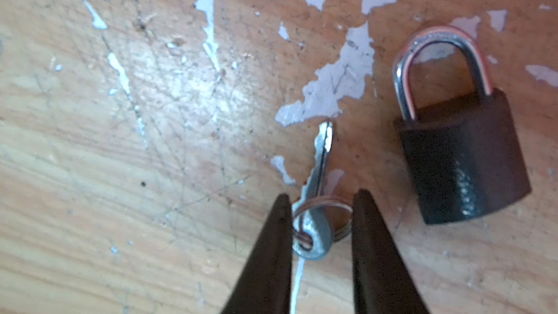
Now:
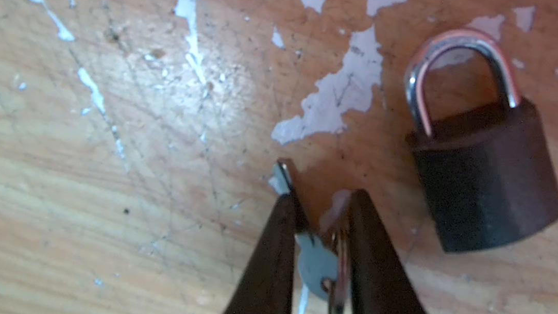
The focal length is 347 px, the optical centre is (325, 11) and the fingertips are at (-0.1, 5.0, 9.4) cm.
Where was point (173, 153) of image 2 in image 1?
[188, 132]
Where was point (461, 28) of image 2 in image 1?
[442, 26]
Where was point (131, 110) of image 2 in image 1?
[152, 91]
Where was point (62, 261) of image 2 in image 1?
[82, 229]
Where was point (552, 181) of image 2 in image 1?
[520, 163]
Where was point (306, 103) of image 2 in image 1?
[306, 90]
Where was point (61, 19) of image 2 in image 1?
[96, 10]
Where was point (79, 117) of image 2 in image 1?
[106, 96]
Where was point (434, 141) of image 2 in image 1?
[417, 123]
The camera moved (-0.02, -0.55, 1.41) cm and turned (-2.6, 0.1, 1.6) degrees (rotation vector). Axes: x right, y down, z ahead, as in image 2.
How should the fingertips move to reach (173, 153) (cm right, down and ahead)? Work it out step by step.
Match in image 1: (188, 132)
Lens distortion: small
Corrected for the turn = (188, 132) rotated by (2.6, -0.1, -1.6) degrees = (193, 118)
Shift in y = 118 - 153 = -35 px
Pixels from centre = 118 - 11 = 107 px
Depth = (focal length × move down - pixels from centre × move ahead) / shift = (347 × (-0.55) - 107 × 1.41) / (-35) = (-190.85 - 150.87) / (-35) = -341.72 / (-35) = 9.8 cm
Right of the camera ≈ -4.3 cm
Down from the camera ≈ 3.8 cm
From the fingertips = (right, down, depth) - fingertips = (-4.3, 3.8, 9.8) - (-0.1, 5.0, 9.4) = (-4.2, -1.2, 0.4) cm
Between the fingers? maybe
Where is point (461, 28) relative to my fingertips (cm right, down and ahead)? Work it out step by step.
Match in image 1: (442, 26)
Lens distortion: small
Corrected for the turn = (442, 26) rotated by (2.6, -0.1, -1.6) degrees = (441, 7)
Shift in y = 7 - 28 = -21 px
Pixels from centre = 7 - 11 = -4 px
Depth = (focal length × move down - pixels from centre × move ahead) / shift = (347 × (-0.55) - (-4) × 1.41) / (-21) = (-190.85 - (-5.64)) / (-21) = -185.21 / (-21) = 8.8 cm
Right of the camera = (x - centre x) × depth / focal length = (461 - 325) × 8.8 / 347 = 3.4 cm
Down from the camera = (y - centre y) × depth / focal length = (28 - 11) × 8.8 / 347 = 0.4 cm
From the fingertips = (right, down, depth) - fingertips = (3.4, 0.4, 8.8) - (-0.1, 5.0, 9.4) = (3.5, -4.6, -0.6) cm
Between the fingers? no
